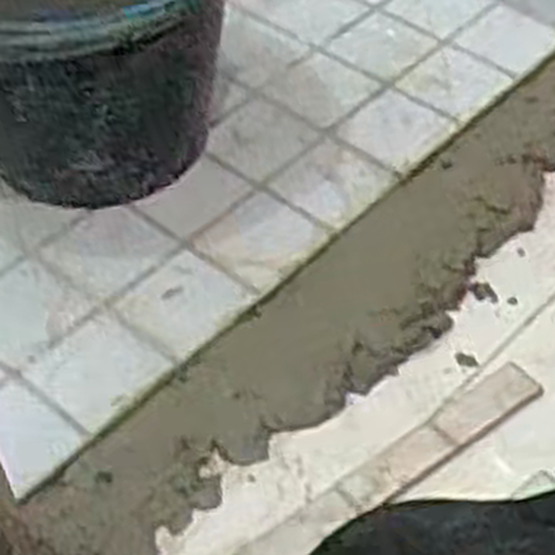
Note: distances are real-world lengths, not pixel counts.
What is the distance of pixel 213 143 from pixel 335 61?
154mm

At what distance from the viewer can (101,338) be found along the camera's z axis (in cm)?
79.7

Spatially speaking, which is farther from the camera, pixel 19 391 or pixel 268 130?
pixel 268 130

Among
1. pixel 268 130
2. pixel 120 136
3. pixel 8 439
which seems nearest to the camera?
pixel 8 439

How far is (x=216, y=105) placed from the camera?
37.00 inches

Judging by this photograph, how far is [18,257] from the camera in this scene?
0.855m

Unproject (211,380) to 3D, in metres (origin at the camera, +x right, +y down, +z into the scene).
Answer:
(-0.045, 0.072, 0.780)

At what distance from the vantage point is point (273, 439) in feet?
2.466

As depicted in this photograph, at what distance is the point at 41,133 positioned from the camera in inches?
31.66

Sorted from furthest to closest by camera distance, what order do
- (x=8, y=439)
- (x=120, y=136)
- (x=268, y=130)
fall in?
(x=268, y=130)
(x=120, y=136)
(x=8, y=439)

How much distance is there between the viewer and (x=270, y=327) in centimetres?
81.2

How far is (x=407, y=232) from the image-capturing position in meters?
0.868

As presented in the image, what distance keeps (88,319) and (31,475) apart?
0.416 feet

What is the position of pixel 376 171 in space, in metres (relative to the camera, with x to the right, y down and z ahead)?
(0.080, -0.086, 0.896)

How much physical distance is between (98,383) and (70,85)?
20.3 cm

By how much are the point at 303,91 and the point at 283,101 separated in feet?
0.074

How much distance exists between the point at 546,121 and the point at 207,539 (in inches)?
18.91

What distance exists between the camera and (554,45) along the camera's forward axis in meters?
0.994

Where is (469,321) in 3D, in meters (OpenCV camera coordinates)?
(0.143, 0.033, 0.821)

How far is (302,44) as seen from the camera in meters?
1.016

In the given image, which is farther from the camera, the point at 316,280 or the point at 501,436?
the point at 316,280

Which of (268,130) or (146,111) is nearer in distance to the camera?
(146,111)

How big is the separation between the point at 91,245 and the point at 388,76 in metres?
0.329
